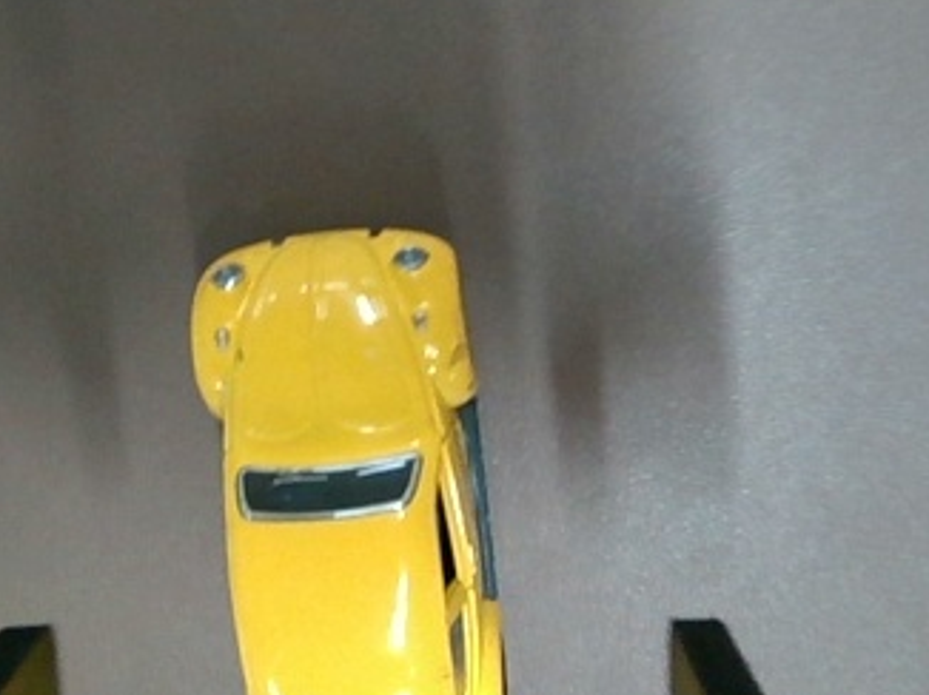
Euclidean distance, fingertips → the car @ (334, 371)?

Looks like 0.041 m.

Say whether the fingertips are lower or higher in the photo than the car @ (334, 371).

The fingertips are lower in the photo.

